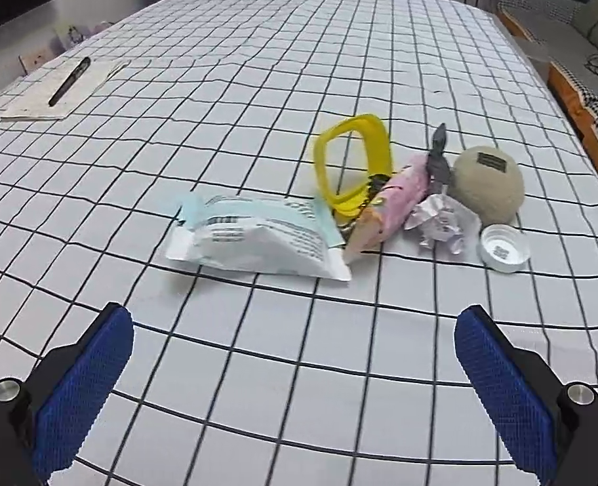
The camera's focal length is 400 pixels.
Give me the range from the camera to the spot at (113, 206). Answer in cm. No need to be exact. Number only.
31
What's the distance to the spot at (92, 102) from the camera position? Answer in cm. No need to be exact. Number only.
44
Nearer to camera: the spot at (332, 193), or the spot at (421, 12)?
spot at (332, 193)
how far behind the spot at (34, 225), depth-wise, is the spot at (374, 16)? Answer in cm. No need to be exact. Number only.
41
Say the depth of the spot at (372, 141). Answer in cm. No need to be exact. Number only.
31
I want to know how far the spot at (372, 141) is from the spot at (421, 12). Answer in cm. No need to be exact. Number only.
65
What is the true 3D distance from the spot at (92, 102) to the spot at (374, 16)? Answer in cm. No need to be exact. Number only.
57
